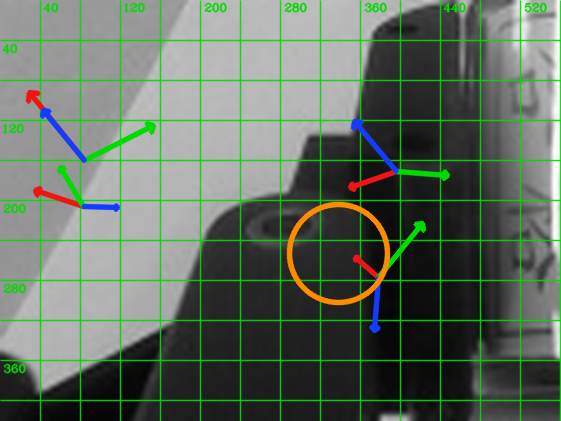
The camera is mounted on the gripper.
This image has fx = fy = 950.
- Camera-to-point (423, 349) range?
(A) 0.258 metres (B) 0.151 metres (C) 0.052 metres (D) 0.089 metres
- D
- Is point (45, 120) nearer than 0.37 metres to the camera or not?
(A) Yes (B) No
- A
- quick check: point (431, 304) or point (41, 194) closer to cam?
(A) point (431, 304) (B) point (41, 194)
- A
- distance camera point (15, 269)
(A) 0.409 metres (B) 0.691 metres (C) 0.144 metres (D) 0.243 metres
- C
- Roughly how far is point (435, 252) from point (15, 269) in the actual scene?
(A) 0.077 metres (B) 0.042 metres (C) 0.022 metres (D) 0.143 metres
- A
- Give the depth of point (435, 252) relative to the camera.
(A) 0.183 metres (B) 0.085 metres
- B
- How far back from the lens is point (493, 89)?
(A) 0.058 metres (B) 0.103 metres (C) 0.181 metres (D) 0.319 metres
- B
